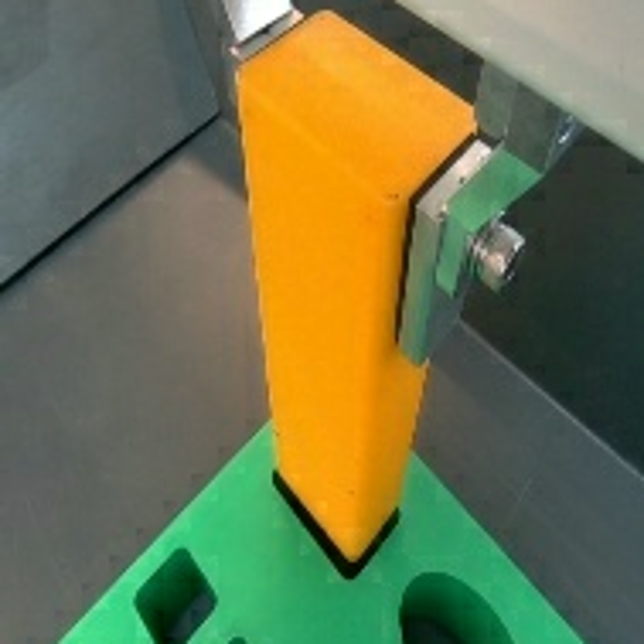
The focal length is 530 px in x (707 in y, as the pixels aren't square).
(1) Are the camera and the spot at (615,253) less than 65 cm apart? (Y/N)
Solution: Y
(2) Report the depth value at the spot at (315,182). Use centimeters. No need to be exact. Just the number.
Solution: 12
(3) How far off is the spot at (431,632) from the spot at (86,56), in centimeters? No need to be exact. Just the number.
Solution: 37
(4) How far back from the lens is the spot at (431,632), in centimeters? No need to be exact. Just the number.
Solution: 25
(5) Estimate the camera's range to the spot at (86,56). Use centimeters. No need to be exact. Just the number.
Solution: 39
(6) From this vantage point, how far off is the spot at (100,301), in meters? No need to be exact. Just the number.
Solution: 0.35
